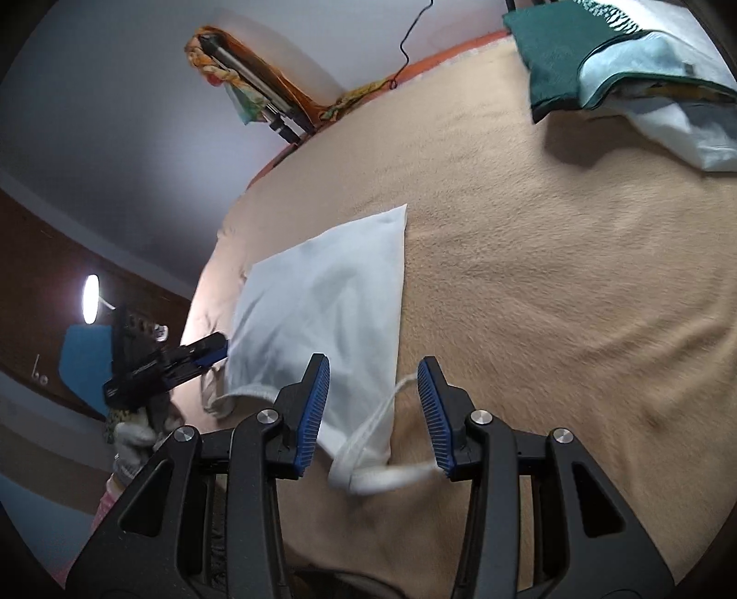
How far away from the viewer does the blanket seen at (576,277) sit, in inches?
4.5 inches
How far away from the viewer does the loose strap seen at (396,477) sit, in inches?
4.9 inches
How far away from the viewer does the spot at (202,427) sit, in inches?
12.0 inches
How far away from the viewer does the spot at (308,239) sit, in inches?
10.7 inches
